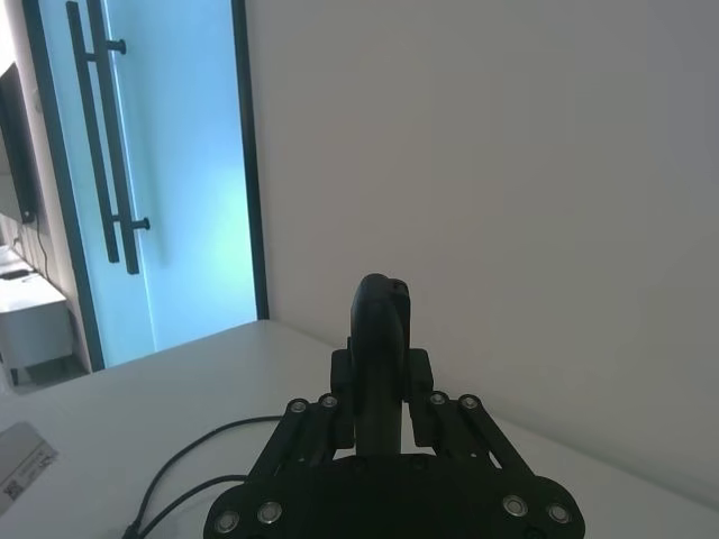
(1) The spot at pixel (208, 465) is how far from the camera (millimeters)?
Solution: 433
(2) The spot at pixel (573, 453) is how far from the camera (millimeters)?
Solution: 432
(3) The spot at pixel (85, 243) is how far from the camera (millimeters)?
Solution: 1851
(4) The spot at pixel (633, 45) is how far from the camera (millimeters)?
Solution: 357
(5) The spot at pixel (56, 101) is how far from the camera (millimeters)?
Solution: 1776
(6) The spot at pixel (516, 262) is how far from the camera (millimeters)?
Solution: 464
